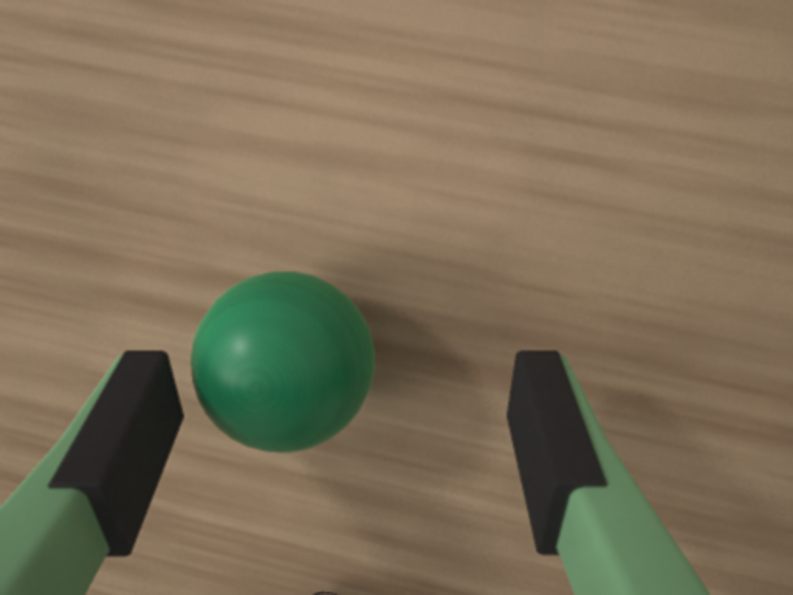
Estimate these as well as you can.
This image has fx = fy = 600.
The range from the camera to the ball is 12.3 cm.
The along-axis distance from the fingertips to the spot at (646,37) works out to 5.0 cm.
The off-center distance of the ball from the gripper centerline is 1.1 cm to the left.
